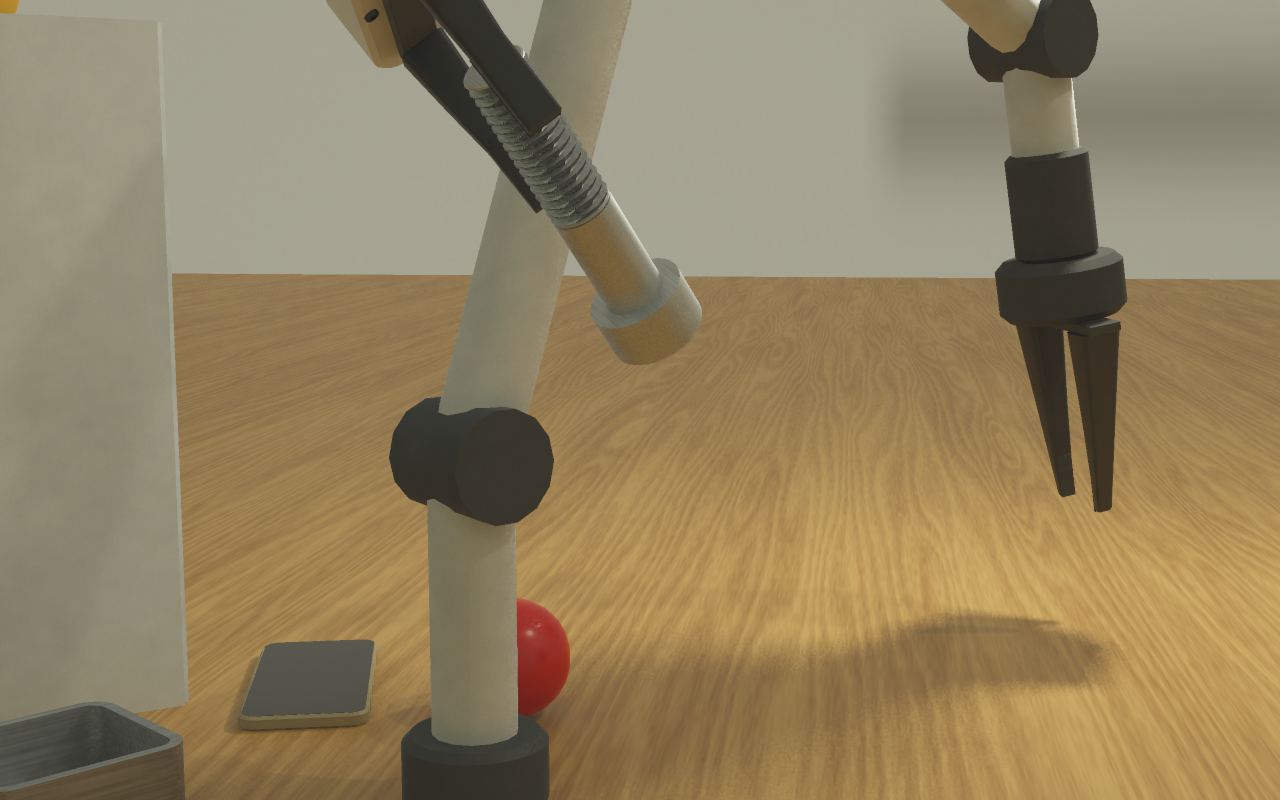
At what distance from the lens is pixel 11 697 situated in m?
0.852

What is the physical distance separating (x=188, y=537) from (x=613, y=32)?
749 millimetres

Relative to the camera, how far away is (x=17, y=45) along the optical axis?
81.7cm

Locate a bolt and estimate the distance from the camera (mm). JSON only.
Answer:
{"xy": [597, 236], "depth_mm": 473}

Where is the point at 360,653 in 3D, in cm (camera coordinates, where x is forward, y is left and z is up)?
(97.0, 16.9, -15.3)

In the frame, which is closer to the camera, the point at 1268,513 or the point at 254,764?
the point at 254,764

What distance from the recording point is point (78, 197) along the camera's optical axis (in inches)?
33.09

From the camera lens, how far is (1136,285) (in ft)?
15.102

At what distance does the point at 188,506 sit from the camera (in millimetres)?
1458

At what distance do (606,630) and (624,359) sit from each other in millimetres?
571

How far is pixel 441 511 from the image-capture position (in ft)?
2.369

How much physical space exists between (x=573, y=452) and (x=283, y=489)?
342 millimetres

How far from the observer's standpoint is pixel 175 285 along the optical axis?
4.700m

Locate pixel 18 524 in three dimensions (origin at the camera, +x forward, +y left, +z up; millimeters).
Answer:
(844, 326, -65)

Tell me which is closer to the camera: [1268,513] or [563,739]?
[563,739]

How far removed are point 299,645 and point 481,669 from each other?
0.294 metres

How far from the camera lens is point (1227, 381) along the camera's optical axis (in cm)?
236.3

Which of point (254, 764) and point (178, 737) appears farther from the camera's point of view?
point (254, 764)
